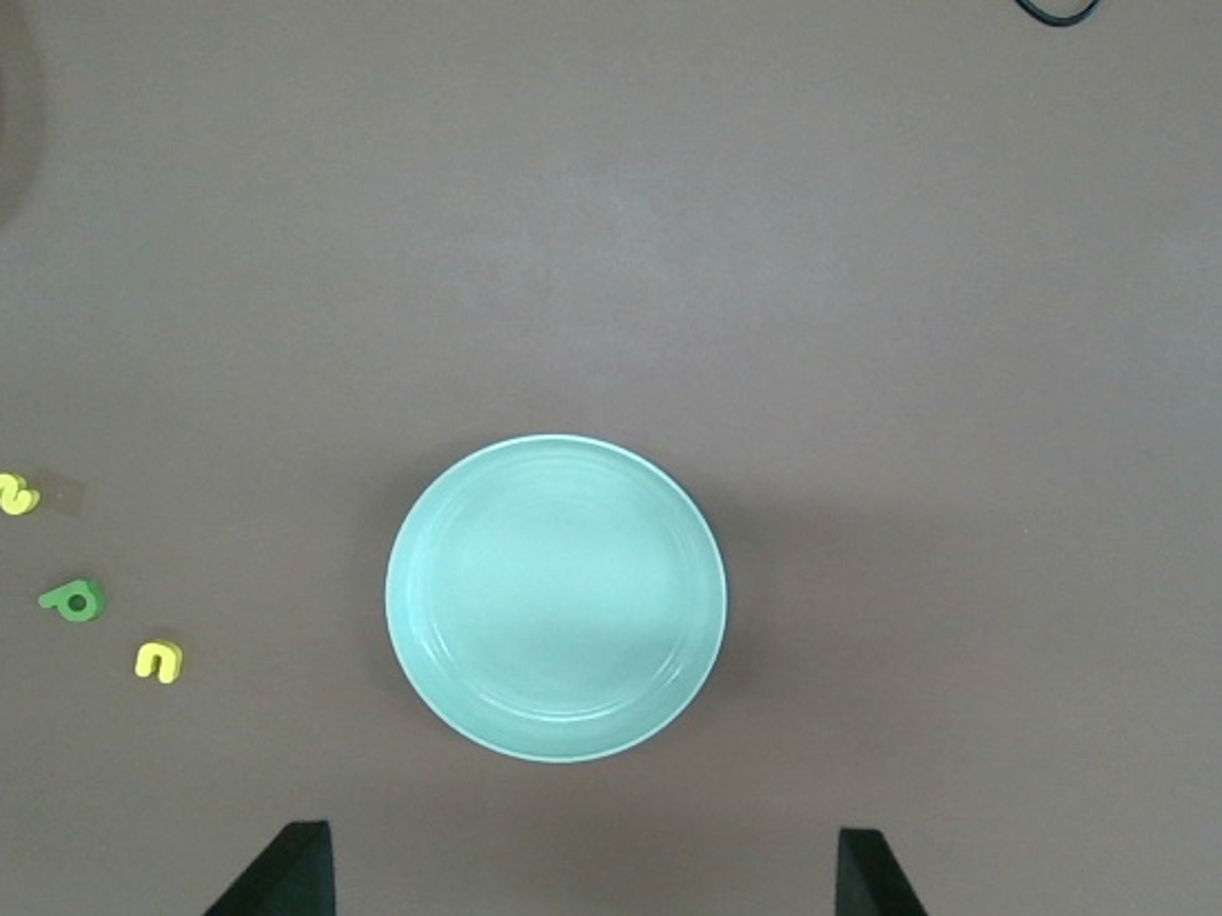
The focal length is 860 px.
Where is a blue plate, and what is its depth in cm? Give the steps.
Pixel: (559, 599)
Opposite edges: (438, 480), (673, 715)
Size in pixels = √((673 - 438)² + (715 - 480)²) = 332 px
Physical size ≈ 19.8 cm
Depth = focal length · physical size / size in pixels = 860 · 19.8 / 332 = 51.3 cm
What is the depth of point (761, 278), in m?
0.492
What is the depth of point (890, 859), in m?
0.131
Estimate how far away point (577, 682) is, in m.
0.533
